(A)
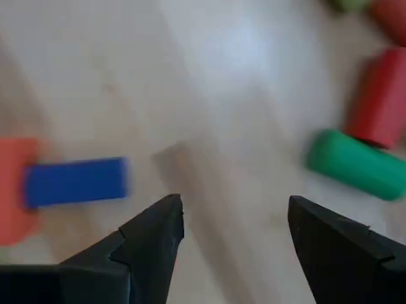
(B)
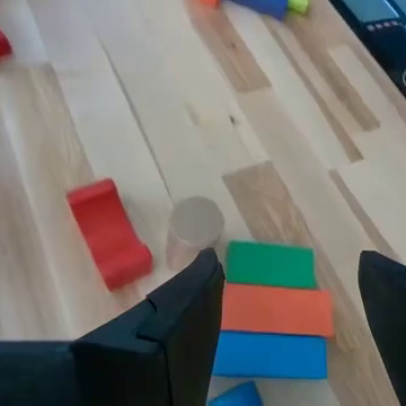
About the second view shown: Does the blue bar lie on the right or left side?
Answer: Right.
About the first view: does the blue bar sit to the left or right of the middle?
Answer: Left.
